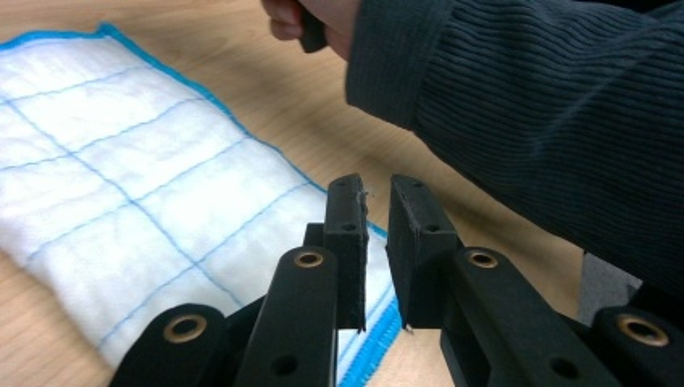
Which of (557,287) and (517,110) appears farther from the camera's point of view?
(557,287)

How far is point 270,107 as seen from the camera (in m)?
0.27

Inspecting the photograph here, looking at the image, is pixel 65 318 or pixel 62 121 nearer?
pixel 65 318

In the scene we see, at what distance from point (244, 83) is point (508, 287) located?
0.860ft

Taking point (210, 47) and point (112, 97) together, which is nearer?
point (112, 97)

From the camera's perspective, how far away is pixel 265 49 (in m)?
0.32

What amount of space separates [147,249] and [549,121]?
19.5cm

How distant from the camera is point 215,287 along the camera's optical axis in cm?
16.9

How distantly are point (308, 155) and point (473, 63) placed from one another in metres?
0.13

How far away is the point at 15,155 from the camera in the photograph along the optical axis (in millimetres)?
163

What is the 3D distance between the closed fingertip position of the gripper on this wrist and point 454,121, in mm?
87

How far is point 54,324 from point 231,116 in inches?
6.00

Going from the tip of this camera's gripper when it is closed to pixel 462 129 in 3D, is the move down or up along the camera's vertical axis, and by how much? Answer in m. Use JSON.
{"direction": "up", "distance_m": 0.039}

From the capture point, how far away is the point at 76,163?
0.570 ft

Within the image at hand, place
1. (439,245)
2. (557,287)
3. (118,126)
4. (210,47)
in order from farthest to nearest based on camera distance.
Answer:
(210,47)
(557,287)
(118,126)
(439,245)

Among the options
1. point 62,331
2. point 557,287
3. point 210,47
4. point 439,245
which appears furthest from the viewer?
point 210,47

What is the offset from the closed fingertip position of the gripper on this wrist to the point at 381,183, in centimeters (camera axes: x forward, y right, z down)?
(14.3, 1.9, -1.5)

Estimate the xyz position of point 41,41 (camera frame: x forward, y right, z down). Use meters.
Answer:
(0.214, -0.185, -0.094)

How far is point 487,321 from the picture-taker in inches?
2.22

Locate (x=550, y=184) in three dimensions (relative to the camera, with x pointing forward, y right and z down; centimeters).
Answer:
(16.9, 10.2, -0.5)

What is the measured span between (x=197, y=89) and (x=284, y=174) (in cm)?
8.7

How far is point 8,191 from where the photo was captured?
0.496 feet

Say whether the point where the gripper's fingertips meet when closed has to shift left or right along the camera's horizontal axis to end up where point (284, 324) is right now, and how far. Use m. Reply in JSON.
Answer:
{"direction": "left", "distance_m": 0.018}

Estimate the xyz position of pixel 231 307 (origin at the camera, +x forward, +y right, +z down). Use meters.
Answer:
(0.165, -0.052, 0.053)

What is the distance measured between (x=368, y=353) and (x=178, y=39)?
277 mm

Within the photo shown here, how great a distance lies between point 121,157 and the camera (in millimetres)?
188

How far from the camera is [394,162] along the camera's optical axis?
278mm
